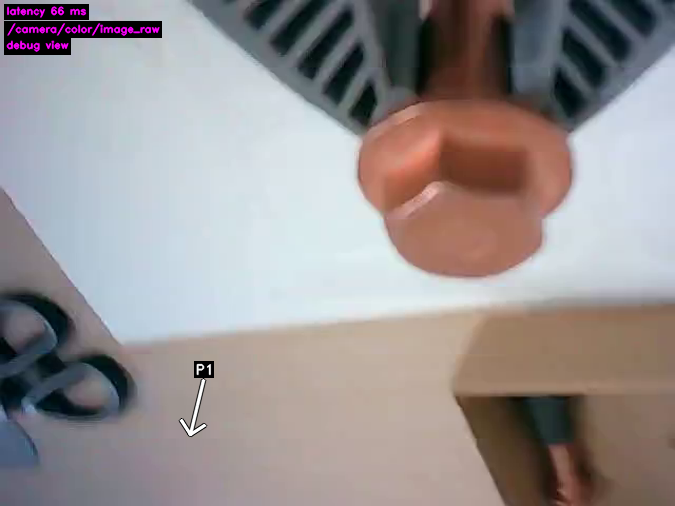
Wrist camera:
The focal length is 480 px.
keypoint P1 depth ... 259 millimetres
